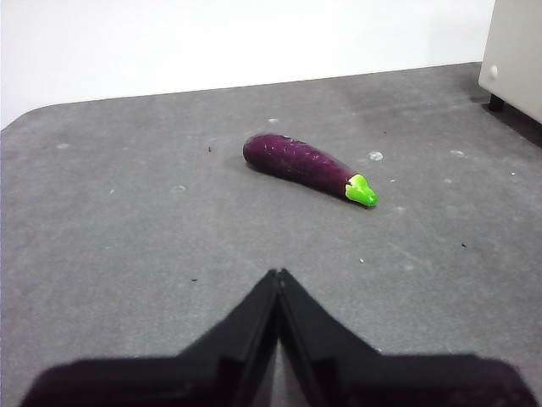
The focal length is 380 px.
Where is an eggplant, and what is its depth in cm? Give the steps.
Location: (279, 156)
Edge pixels: (306, 185), (318, 149)
Apparent span = √((318 − 306)² + (185 − 149)²) = 38 px
True span ≈ 3.8 cm
Depth = focal length × true span ÷ apparent span = 380 × 3.8 ÷ 38 = 38.0 cm
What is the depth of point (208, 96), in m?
0.689
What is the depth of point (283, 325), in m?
0.108
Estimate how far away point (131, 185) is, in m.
0.434
